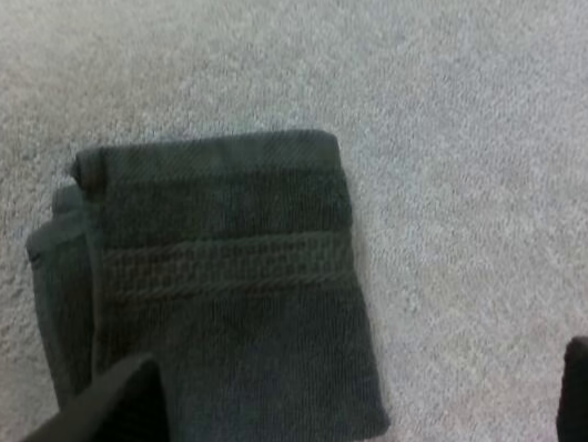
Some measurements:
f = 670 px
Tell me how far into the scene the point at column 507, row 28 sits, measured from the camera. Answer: 334 millimeters
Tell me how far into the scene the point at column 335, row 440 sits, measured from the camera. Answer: 303 millimeters
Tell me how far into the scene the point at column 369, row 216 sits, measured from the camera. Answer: 331 millimeters
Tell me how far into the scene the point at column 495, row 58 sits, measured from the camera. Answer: 333 millimeters
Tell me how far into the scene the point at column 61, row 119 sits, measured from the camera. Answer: 345 millimeters
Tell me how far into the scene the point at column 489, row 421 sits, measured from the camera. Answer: 317 millimeters
